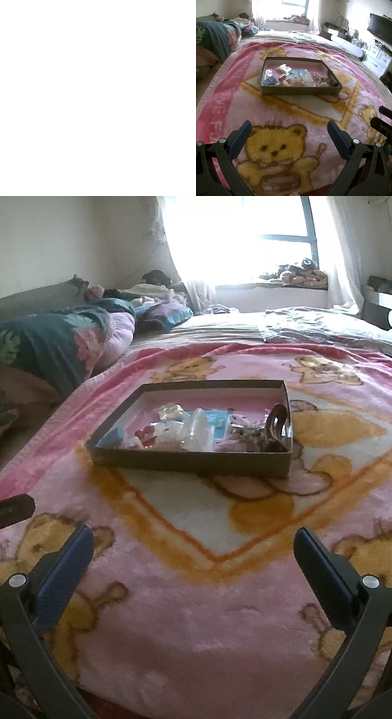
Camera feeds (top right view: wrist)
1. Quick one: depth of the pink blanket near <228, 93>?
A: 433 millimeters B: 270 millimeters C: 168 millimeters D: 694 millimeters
B
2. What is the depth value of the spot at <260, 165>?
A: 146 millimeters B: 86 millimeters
A
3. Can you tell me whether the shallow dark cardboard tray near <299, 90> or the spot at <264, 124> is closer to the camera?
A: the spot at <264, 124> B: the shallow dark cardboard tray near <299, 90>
A
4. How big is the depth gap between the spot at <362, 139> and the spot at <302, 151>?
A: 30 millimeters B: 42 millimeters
A
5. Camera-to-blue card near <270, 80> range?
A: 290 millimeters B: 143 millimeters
A
